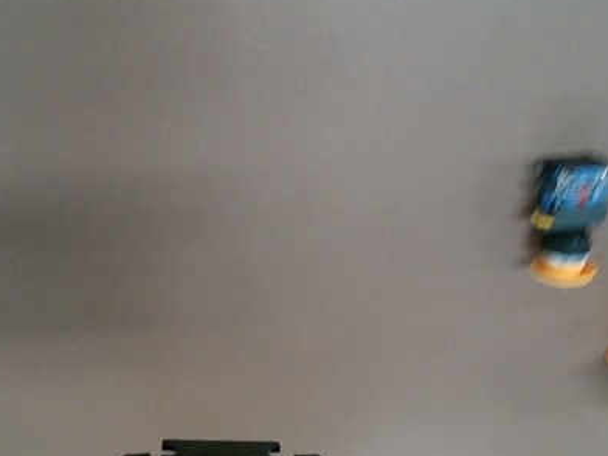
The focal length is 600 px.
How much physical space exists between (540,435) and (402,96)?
0.310m

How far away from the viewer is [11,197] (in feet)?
1.210

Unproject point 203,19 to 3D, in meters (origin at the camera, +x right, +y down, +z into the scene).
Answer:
(-0.056, -0.115, 0.337)

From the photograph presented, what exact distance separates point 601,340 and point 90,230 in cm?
37.7

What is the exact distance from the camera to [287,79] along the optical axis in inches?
13.99

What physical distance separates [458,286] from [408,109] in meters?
0.133

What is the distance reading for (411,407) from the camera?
0.470 meters

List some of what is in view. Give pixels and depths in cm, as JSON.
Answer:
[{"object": "yellow-orange cap", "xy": [563, 273], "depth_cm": 39.4}]

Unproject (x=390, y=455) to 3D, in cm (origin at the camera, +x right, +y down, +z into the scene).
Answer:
(7.1, 18.8, 49.1)

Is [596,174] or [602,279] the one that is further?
[602,279]

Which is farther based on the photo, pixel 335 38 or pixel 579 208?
pixel 579 208

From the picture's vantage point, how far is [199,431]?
464 millimetres

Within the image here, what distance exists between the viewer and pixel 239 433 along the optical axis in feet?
1.533

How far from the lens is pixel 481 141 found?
1.254 ft

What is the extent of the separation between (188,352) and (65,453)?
144 mm

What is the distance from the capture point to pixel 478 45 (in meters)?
0.357

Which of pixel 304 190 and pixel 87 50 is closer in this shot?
pixel 87 50

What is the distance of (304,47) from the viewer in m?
0.349
